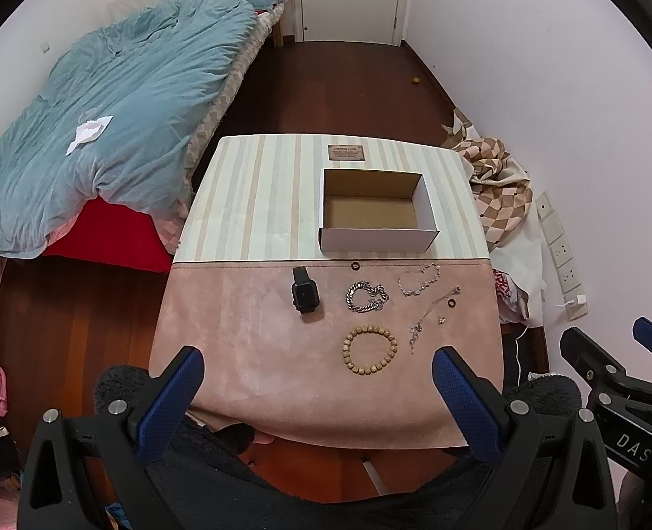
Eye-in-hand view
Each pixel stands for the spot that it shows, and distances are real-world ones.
Distance, the spot at 226,473 to the spot at 334,103?
Answer:
The spot at 334,103 lies at a distance from the spot at 226,473 of about 1620 millimeters.
Next, the distance between the spot at 233,50 and the spot at 360,116.
Answer:
From the spot at 233,50 to the spot at 360,116 it is 792 millimeters.
Tell me which of the spot at 229,223 and the spot at 233,50 is more distant from the lens.
Answer:
Of the spot at 229,223 and the spot at 233,50, the one sitting further away is the spot at 233,50.
Between the spot at 229,223 and the spot at 478,394, how far is it?
Answer:
The 3D distance between the spot at 478,394 and the spot at 229,223 comes to 471 millimeters.
